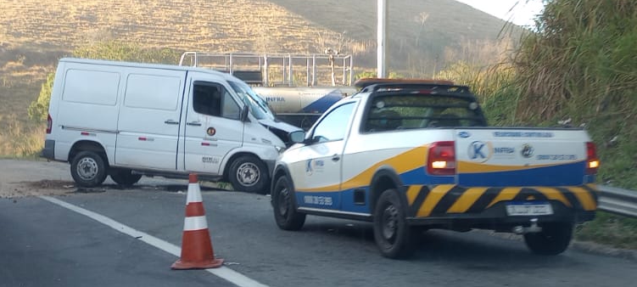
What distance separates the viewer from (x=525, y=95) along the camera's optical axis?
59.3 feet

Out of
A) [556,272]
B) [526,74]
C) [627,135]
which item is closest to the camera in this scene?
[556,272]

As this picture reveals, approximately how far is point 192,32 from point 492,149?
66.9 m

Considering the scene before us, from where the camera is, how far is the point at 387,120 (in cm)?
1109

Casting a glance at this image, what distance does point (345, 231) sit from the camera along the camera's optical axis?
12751 millimetres

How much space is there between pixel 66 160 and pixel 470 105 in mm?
10528

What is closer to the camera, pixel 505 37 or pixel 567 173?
pixel 567 173

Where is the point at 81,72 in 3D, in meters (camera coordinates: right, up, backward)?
(-4.35, 1.30, -19.54)

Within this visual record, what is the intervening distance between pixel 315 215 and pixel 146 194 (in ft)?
23.3

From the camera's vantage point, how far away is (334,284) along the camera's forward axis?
28.4ft

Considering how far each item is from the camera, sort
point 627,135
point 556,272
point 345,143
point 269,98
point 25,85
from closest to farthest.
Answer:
point 556,272 < point 345,143 < point 627,135 < point 269,98 < point 25,85

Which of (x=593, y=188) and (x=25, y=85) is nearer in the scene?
(x=593, y=188)

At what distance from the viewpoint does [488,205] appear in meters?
9.45

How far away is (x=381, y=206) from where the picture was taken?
10261 mm

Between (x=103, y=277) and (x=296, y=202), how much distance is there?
12.2 feet

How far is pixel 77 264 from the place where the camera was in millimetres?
9747

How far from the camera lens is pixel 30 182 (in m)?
21.4

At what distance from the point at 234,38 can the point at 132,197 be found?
55.9 metres

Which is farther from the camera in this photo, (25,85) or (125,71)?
(25,85)

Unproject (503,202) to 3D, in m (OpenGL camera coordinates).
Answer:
(1.64, -0.53, -9.47)

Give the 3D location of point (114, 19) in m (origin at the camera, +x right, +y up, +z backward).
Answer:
(-15.20, 9.14, -79.22)

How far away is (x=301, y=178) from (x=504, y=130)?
127 inches

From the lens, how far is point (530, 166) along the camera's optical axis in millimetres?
9628
